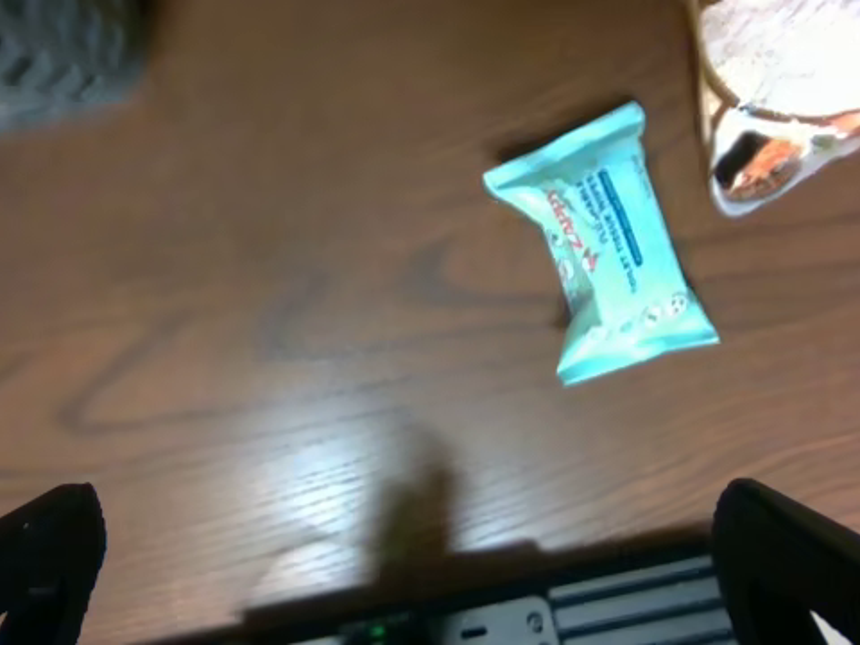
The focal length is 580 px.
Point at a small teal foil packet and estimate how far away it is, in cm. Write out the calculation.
Position in the image: (606, 242)
Opposite edges: (561, 139), (635, 364)
Apparent size = √((635 − 561)² + (364 − 139)²) = 237 px
True size ≈ 12.2 cm
Distance = focal length × true size ÷ apparent size = 580 × 12.2 ÷ 237 = 29.9 cm
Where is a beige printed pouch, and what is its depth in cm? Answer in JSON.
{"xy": [808, 72], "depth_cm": 27.7}
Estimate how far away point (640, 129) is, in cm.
29.2
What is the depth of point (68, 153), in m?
0.338
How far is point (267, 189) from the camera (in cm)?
33.1
